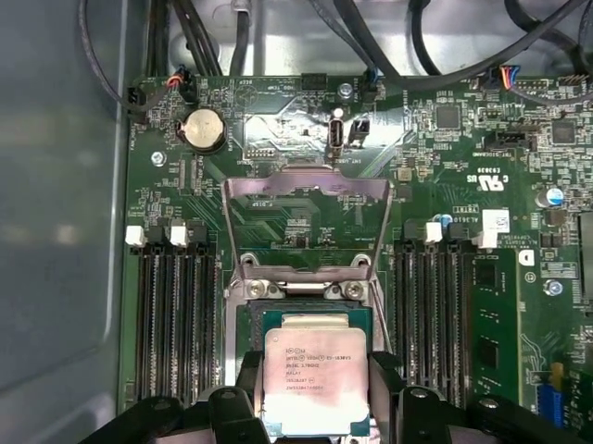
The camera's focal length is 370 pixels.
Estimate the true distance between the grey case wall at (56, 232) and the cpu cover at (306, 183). Best guess: 10.8 centimeters.
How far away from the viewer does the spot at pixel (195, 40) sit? Around 19.9 centimeters.
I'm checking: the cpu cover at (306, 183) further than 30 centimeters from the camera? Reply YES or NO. NO
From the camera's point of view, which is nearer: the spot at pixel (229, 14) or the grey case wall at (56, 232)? The grey case wall at (56, 232) is nearer the lens.
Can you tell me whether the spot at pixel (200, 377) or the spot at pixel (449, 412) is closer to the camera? The spot at pixel (449, 412), I think.
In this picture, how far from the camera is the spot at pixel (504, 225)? It's 18.0 centimeters away.
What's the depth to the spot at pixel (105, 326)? The camera is 17.1 centimeters from the spot at pixel (105, 326).
